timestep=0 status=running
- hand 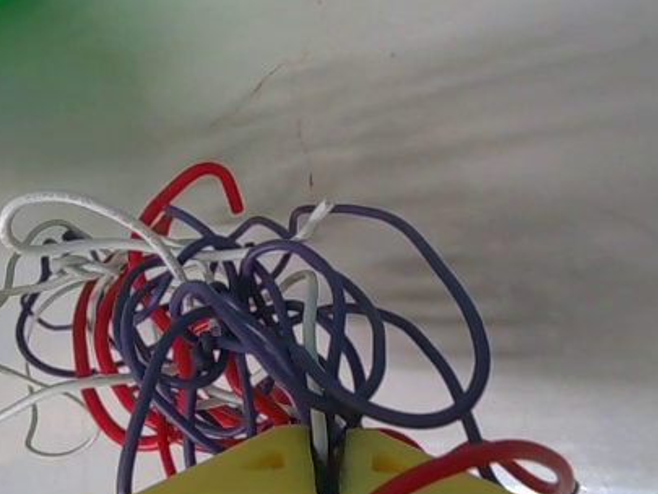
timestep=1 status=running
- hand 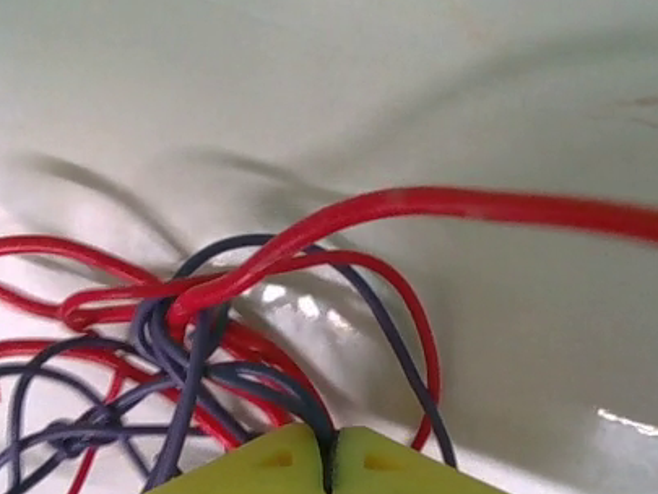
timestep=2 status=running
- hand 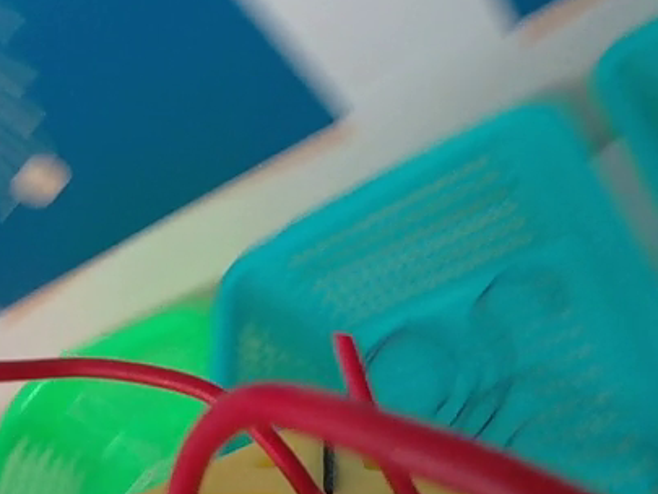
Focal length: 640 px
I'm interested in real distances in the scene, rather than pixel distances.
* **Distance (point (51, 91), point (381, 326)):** 0.29 m.
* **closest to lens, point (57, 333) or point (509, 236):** Point (509, 236).
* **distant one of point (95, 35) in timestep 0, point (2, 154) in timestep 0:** Point (2, 154) in timestep 0.
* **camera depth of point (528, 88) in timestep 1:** 0.08 m.
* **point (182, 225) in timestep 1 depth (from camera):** 0.11 m.
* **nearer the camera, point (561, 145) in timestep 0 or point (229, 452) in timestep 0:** Point (229, 452) in timestep 0.
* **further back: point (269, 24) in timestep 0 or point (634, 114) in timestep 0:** Point (269, 24) in timestep 0.
